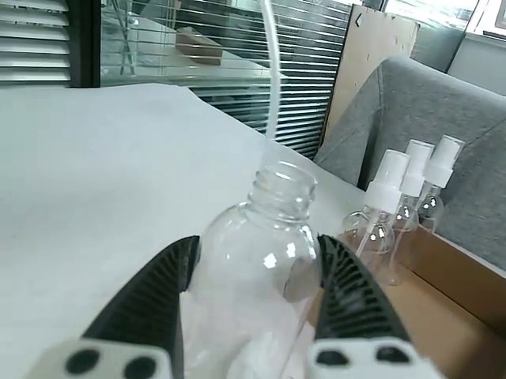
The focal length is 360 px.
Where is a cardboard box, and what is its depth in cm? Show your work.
Pixel: (448, 303)
Opposite edges: (430, 356), (486, 264)
Size in pixels = √((486 - 430)² + (356 - 264)²) = 108 px
Real size ≈ 10.4 cm
Distance from the camera = focal length × real size / size in pixels = 360 × 10.4 / 108 = 34.7 cm
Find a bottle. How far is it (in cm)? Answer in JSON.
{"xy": [255, 283], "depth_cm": 12.6}
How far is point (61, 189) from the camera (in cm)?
36.7
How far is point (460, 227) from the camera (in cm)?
46.3
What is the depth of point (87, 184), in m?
0.384
